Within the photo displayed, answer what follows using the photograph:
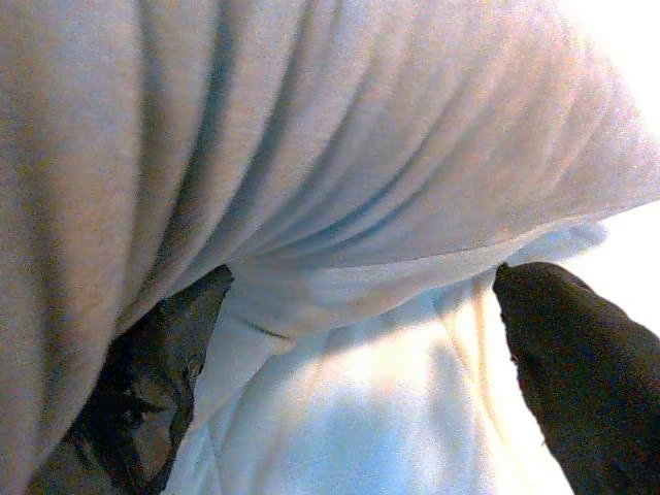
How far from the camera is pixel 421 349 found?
0.196 metres

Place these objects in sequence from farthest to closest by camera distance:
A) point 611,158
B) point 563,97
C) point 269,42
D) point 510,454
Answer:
point 510,454 > point 611,158 > point 563,97 > point 269,42

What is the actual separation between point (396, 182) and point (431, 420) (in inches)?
5.05

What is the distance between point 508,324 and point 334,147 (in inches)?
2.19

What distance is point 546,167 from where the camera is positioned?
0.113m

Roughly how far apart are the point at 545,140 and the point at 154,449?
0.107 metres

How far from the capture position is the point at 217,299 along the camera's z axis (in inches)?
3.56

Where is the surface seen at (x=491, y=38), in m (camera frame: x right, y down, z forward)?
(0.032, -0.041, 0.084)

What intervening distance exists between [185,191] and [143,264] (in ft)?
0.042

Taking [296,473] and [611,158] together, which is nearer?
[611,158]

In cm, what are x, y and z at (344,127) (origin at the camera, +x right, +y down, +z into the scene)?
(0.3, -2.1, 7.4)

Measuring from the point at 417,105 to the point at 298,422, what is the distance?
0.151 metres

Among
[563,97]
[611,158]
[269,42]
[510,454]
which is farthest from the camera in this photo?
[510,454]

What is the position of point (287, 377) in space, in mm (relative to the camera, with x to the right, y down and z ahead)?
(-19, 61, 194)

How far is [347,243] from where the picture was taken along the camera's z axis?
10.7 centimetres

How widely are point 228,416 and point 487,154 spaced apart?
6.17 inches

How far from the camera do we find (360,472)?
0.173 m

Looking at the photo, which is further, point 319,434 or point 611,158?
point 319,434

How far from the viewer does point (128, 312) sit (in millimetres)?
68

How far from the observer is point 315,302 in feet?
0.477

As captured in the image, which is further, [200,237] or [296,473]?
[296,473]

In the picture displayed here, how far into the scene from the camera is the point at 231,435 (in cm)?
18.6

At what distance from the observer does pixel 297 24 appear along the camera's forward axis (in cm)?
6.5
